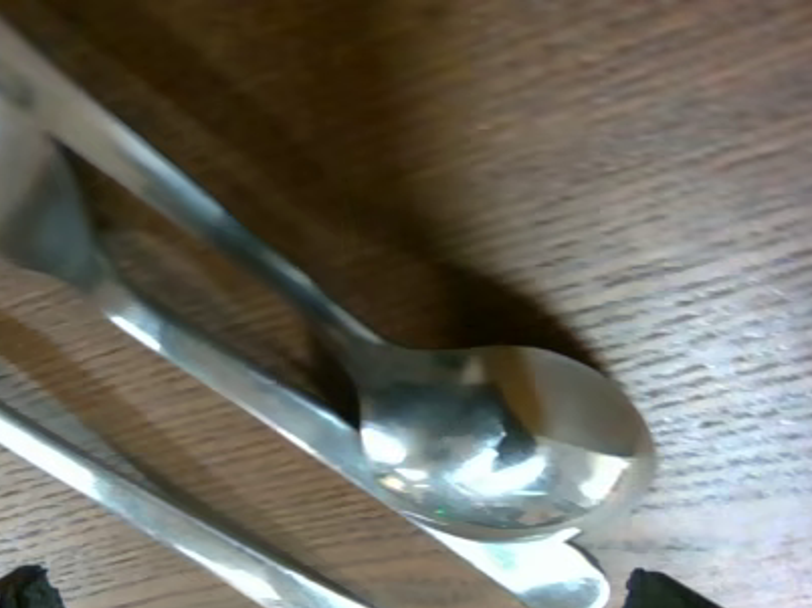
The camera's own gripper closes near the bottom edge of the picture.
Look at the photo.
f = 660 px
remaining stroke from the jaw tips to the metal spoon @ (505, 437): 0.024 m
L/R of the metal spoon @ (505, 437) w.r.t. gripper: right
